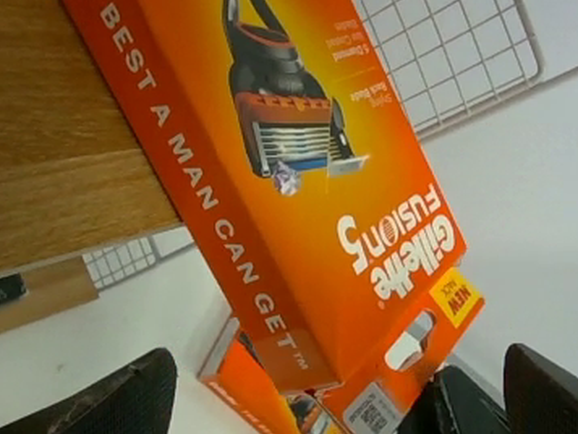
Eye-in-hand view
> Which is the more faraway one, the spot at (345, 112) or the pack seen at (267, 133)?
The farther one is the spot at (345, 112).
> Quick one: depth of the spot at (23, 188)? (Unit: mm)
I'd estimate 149 millimeters.
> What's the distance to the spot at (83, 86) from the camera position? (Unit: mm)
It's 170 millimeters away.
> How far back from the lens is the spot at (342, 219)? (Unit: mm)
That's 191 millimeters.
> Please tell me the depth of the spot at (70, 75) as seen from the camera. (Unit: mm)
The spot at (70, 75) sits about 168 millimeters away.
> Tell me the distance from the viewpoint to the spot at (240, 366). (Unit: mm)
Looks like 481 millimeters.
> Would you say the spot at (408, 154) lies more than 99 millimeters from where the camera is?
yes
